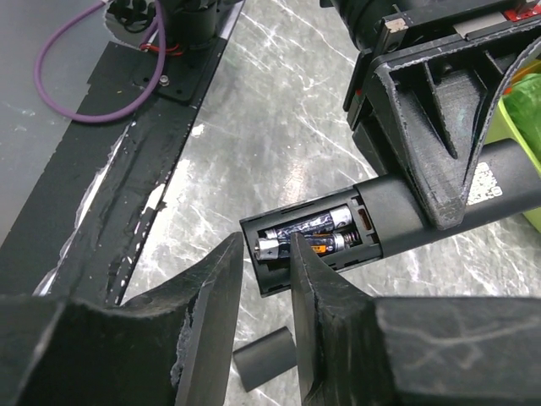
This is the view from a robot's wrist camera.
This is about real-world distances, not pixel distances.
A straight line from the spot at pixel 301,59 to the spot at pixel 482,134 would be 35.1 cm long.
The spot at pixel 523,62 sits 16.7 cm from the camera.
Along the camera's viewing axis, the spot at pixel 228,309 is 10.9 cm out.
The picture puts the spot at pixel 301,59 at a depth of 46.3 cm.
